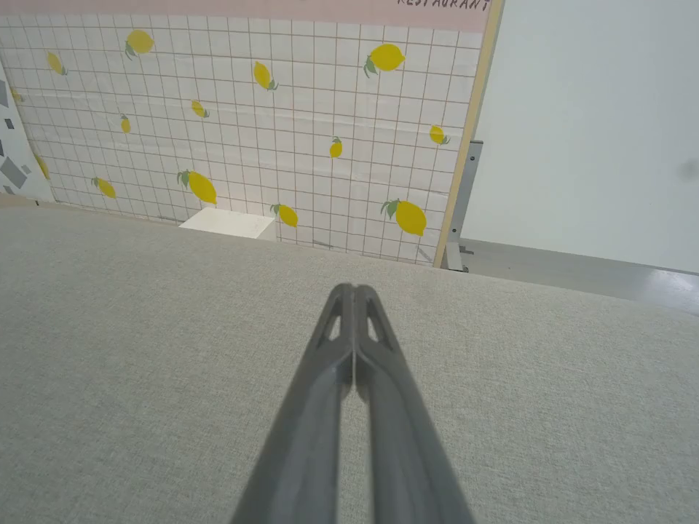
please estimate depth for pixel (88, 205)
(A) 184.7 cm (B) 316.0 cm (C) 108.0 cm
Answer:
C
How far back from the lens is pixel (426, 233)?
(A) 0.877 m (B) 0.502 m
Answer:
A
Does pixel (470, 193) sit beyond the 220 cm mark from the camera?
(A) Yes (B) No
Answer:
B
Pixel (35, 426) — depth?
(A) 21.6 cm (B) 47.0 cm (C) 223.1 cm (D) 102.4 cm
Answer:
A
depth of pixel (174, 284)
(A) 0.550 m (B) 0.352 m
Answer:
B
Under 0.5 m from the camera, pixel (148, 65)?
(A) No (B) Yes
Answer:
A
